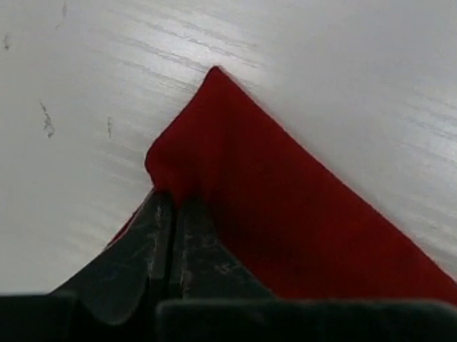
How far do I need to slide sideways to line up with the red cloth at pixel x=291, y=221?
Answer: About 3.1 cm to the right.
